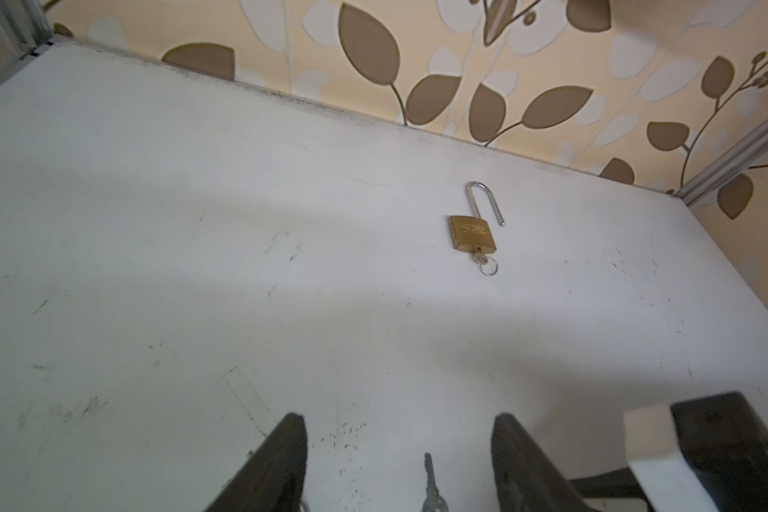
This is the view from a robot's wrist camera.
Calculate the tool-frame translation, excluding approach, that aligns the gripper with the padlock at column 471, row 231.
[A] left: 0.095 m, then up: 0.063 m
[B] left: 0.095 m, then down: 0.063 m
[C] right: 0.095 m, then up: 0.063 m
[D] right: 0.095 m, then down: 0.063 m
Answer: D
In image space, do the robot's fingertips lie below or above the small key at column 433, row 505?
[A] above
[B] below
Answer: A
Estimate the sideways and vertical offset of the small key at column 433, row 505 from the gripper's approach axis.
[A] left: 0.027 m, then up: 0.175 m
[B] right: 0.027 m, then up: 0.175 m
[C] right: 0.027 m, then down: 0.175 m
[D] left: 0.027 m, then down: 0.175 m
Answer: C
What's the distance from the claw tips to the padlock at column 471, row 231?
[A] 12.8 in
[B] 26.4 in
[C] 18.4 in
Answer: A
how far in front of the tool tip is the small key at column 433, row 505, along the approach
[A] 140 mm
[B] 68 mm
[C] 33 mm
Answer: B
